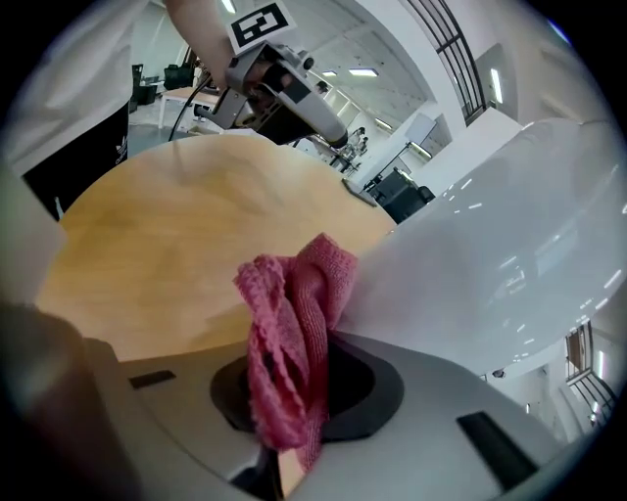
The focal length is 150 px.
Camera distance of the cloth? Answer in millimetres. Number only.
75
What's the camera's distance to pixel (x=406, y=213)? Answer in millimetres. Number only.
1779
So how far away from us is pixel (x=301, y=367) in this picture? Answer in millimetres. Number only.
73
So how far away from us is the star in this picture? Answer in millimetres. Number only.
can't see any star
